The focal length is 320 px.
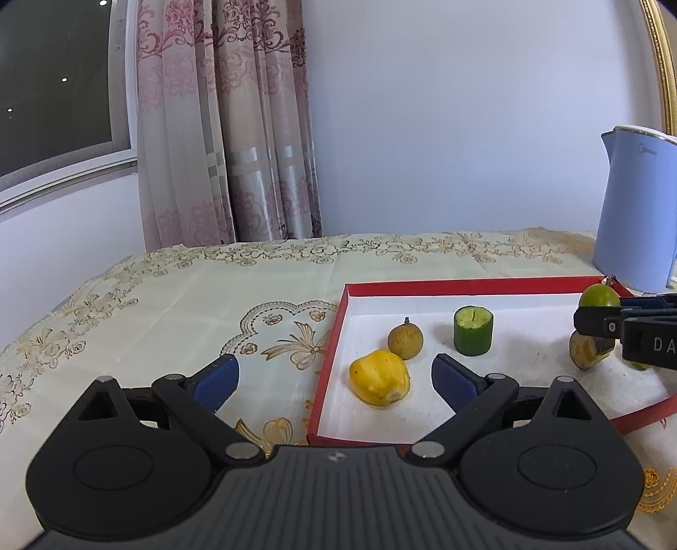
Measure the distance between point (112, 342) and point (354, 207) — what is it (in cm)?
106.9

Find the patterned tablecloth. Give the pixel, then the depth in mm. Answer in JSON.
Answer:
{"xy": [169, 304], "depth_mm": 383}

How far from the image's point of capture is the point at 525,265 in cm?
40.5

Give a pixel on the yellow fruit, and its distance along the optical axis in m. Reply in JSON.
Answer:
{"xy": [380, 378], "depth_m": 0.209}

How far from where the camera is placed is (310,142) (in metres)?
1.199

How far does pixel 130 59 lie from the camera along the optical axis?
61.3 cm

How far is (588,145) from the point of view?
0.736 meters

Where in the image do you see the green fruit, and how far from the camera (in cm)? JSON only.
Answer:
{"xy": [600, 296], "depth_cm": 15.5}

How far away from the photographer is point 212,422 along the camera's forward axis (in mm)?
70

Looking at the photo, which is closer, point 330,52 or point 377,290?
point 377,290

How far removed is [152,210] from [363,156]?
779 mm

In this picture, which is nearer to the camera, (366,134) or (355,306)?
(355,306)

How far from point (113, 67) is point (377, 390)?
1.077 meters

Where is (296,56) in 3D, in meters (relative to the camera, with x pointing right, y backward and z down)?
(-0.155, -1.005, -0.882)

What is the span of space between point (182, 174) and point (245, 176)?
0.593 ft

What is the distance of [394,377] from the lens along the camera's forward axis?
0.211 metres

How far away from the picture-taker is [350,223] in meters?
1.284

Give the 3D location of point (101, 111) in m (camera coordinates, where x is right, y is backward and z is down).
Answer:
(-0.688, -0.633, -0.497)

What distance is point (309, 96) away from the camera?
1124 millimetres

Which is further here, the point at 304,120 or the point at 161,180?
the point at 304,120
